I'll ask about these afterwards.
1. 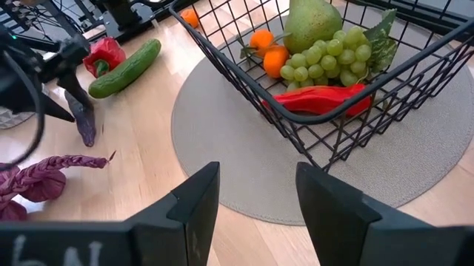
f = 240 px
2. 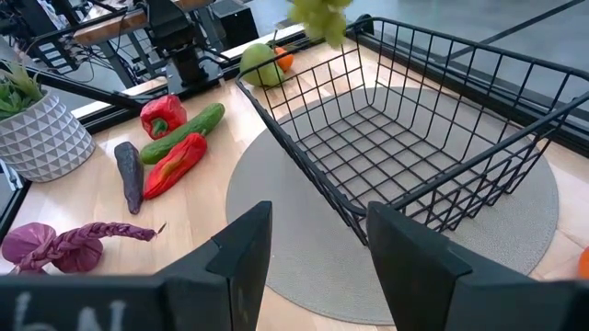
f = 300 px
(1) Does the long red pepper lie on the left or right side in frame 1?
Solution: right
